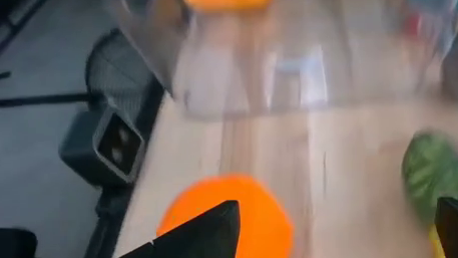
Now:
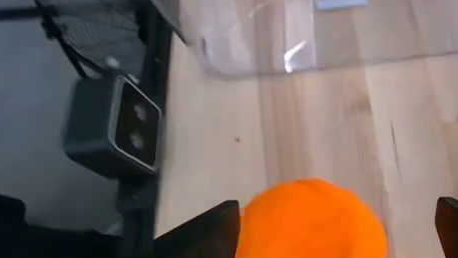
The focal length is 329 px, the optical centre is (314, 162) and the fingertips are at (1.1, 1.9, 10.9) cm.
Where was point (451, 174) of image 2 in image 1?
[367, 190]
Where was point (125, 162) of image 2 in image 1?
[105, 167]
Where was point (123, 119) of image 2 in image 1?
[108, 137]
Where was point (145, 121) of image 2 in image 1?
[127, 142]
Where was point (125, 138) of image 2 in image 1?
[108, 150]
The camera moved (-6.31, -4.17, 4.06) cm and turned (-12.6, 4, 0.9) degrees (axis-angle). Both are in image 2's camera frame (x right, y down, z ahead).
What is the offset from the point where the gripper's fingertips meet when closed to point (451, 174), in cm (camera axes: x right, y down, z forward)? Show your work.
Same point in image 1: (367, 190)
Lens distortion: small
With the camera's turn undone = (367, 190) rotated by (12.6, -4, -0.9) degrees = (344, 117)
Parallax in x = 344 − 451 = -107 px
Pixels from centre = 344 − 314 = 30 px
Depth = (focal length × move right − pixels from centre × move ahead) ÷ parallax = (329 × (-6.31) − 30 × 4.06) ÷ (-107) = (-2075.99 − 121.8) ÷ (-107) = -2197.79 ÷ (-107) = 20.5 cm
Right of the camera = (x − centre x) × depth ÷ focal length = (451 − 314) × 20.5 ÷ 329 = 8.5 cm
Down from the camera = (y − centre y) × depth ÷ focal length = (174 − 162) × 20.5 ÷ 329 = 0.7 cm
From the fingertips = (right, down, depth) − fingertips = (8.5, 0.7, 20.5) − (1.1, 1.9, 10.9) = (7.4, -1.2, 9.6) cm
Between the fingers? no
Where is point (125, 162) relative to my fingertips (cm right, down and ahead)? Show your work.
Same point in image 1: (105, 167)
Lens distortion: small
With the camera's turn undone = (105, 167) rotated by (12.6, -4, -0.9) degrees = (66, 96)
Parallax in y = 96 − 162 = -66 px
Pixels from centre = 96 − 162 = -66 px
Depth = (focal length × move down − pixels from centre × move ahead) ÷ parallax = (329 × (-4.17) − (-66) × 4.06) ÷ (-66) = (-1371.93 − (-267.96)) ÷ (-66) = -1103.97 ÷ (-66) = 16.7 cm
Right of the camera = (x − centre x) × depth ÷ focal length = (125 − 314) × 16.7 ÷ 329 = -9.6 cm
Down from the camera = (y − centre y) × depth ÷ focal length = (162 − 162) × 16.7 ÷ 329 = 0.0 cm
From the fingertips = (right, down, depth) − fingertips = (-9.6, 0.0, 16.7) − (1.1, 1.9, 10.9) = (-10.7, -1.9, 5.8) cm
Between the fingers? no
